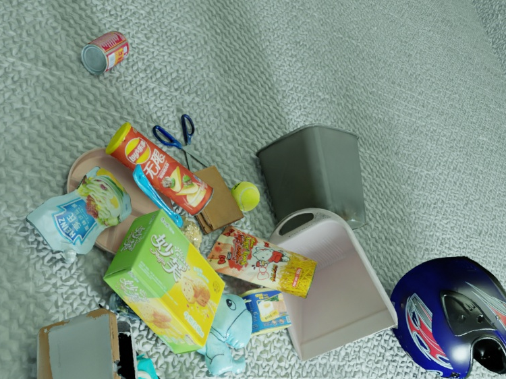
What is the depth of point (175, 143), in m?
1.343
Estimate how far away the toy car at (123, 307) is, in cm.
107.1
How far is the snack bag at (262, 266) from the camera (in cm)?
124.6
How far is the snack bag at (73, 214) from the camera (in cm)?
106.2
